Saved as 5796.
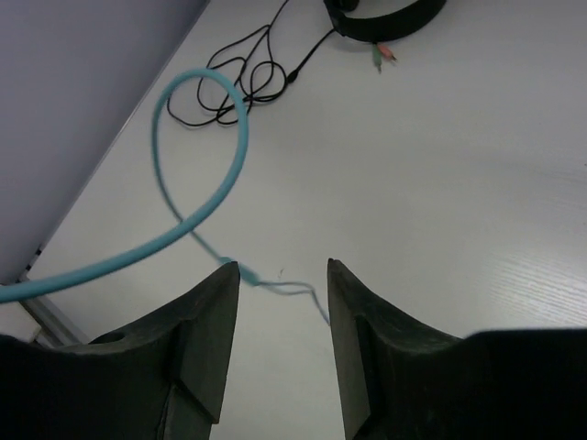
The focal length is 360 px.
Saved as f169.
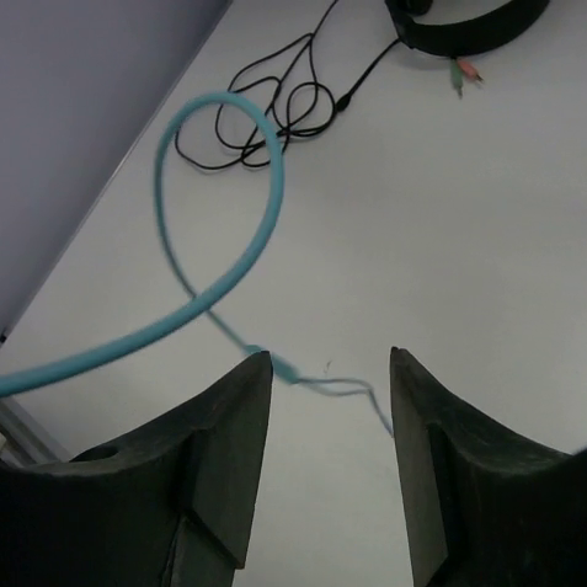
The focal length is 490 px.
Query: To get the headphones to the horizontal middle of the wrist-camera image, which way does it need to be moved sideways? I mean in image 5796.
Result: left
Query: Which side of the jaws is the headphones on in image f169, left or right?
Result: right
